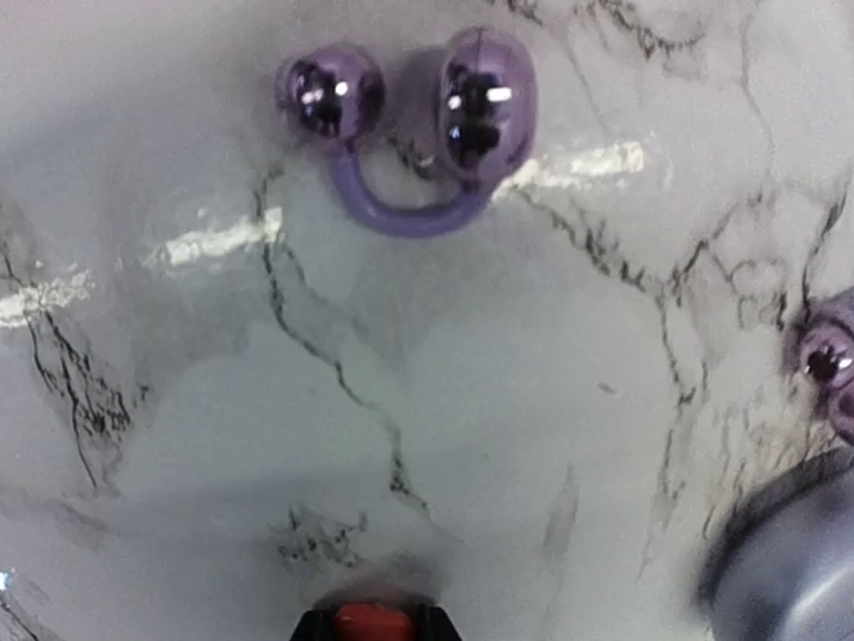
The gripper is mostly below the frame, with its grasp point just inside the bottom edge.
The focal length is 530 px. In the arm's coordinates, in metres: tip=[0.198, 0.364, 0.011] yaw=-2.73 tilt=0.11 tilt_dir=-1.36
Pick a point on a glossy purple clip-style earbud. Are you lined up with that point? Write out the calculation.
Glossy purple clip-style earbud: pixel (330, 92)
Going straight down, the gripper lands at: (376, 632)
Gap right in the image ≈ -0.005 m
Gap up in the image ≈ 0.091 m
Image right, in the arm's axes = (cos(yaw), sin(yaw)) = (cos(-2.73), sin(-2.73)) = (-0.916, -0.400)
Image up, in the arm's axes = (-sin(yaw), cos(yaw)) = (0.400, -0.916)
Move = gap right * image right + gap up * image up = -0.005 * (-0.916, -0.400) + 0.091 * (0.400, -0.916) = (0.041, -0.081) m
Goal = tip + move = (0.198, 0.364) + (0.041, -0.081) = (0.239, 0.283) m
Length of the move = sqrt(0.041^2 + (-0.081)^2) = 0.091 m
Lined up (within 0.02 m)? 0.091 >= 0.02, so no
